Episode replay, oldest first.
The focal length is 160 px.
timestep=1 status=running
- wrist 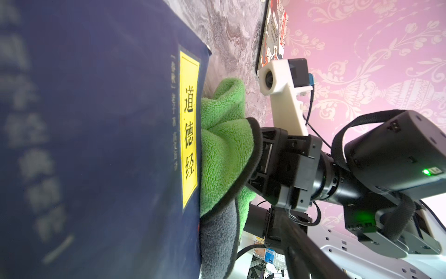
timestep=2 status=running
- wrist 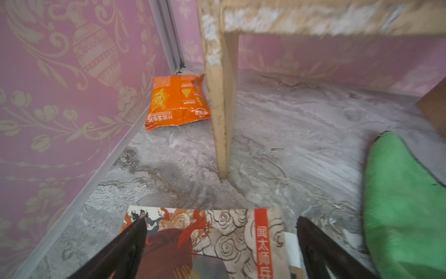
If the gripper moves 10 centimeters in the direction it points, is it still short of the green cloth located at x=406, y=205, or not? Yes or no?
No
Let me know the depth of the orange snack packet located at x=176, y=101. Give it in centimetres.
Roughly 30.6 centimeters
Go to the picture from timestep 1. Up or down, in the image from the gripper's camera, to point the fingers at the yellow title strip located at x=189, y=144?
Up
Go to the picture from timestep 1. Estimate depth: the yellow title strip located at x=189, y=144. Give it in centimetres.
Roughly 11.4 centimeters
